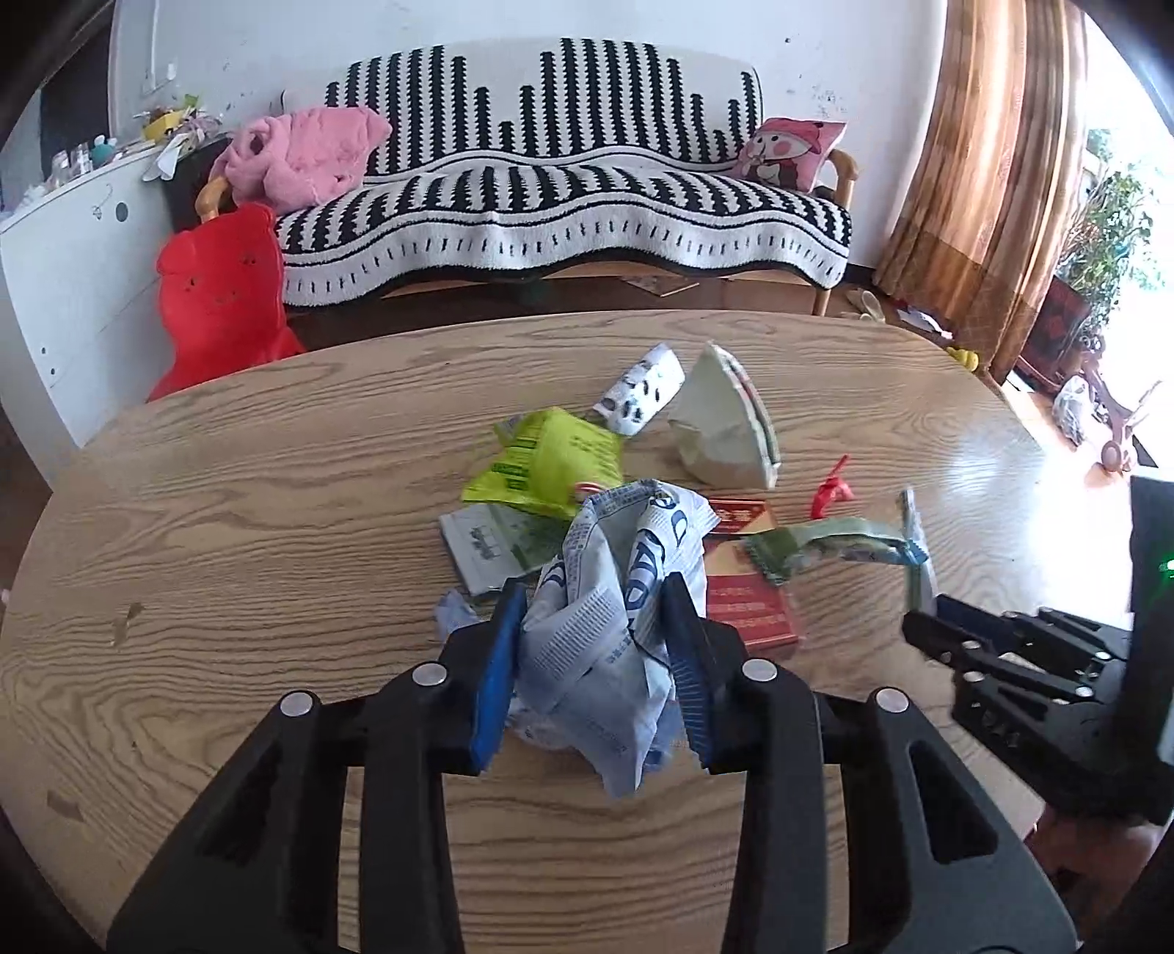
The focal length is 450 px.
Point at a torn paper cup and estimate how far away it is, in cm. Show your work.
Pixel: (723, 432)
Endpoints: (695, 364), (744, 486)
Span in the image = √((744 - 695)² + (486 - 364)²) = 131 px
Physical span ≈ 7.6 cm
Distance = focal length × physical span / span in the image = 450 × 7.6 / 131 = 26.1 cm
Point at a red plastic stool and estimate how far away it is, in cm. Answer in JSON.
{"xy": [221, 310], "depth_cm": 68.3}
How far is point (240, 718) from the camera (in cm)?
15.2
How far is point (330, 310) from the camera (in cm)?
82.4
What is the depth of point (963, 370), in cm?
42.6
